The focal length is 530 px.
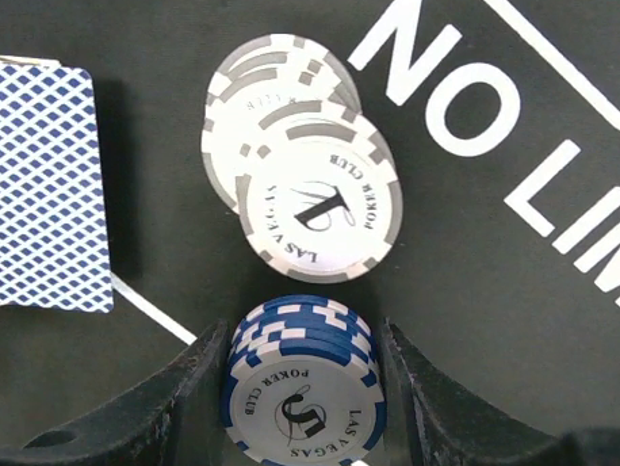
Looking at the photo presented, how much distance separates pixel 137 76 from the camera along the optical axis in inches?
5.59

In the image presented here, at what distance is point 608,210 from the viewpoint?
13.6cm

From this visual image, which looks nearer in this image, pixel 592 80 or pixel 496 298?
pixel 592 80

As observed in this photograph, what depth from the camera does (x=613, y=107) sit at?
0.420 ft

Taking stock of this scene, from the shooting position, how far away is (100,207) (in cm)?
13.6

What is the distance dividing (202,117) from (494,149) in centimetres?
7.6

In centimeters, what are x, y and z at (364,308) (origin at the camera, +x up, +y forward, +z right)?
(-2.2, 15.5, 1.6)

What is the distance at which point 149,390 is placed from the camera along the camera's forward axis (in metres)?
0.096

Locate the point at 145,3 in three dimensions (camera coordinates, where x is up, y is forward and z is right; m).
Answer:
(0.057, 0.136, -0.041)

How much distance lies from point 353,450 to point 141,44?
4.53 inches

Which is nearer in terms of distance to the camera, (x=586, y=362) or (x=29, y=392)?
(x=586, y=362)

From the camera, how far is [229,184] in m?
0.137

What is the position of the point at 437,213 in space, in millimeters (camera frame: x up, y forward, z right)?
(5, 142, 34)

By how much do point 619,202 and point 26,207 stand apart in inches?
6.01

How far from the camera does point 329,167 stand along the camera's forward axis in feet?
0.413

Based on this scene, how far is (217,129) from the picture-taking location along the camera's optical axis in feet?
0.438

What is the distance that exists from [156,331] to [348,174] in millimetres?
84

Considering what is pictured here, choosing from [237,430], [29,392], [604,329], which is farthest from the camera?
[29,392]

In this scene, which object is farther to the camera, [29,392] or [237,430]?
[29,392]

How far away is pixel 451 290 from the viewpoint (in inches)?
5.87

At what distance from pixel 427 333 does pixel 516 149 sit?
5.8 centimetres

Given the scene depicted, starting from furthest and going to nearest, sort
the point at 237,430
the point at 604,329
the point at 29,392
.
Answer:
the point at 29,392, the point at 604,329, the point at 237,430
